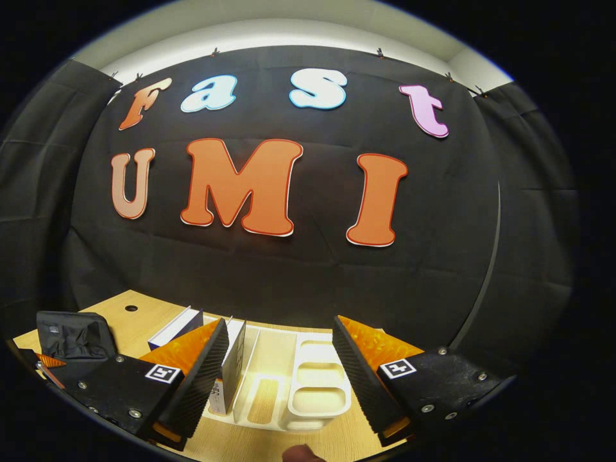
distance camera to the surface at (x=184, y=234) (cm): 57.5
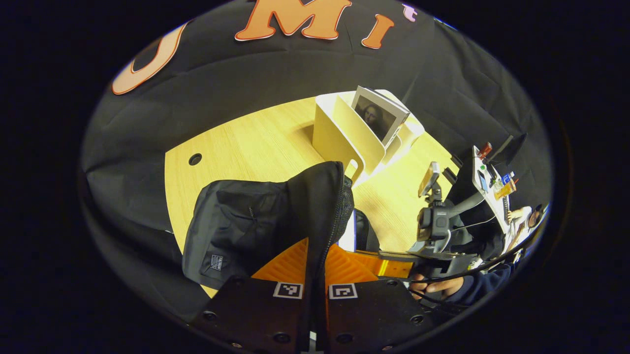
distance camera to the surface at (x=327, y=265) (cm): 9.5
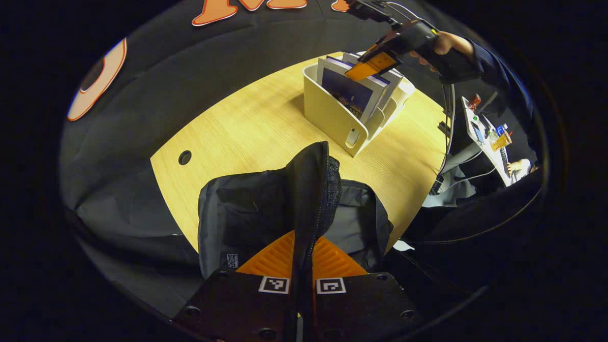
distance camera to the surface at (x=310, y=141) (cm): 47.4
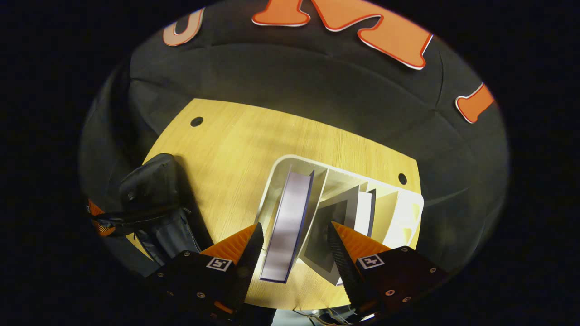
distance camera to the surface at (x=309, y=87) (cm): 34.2
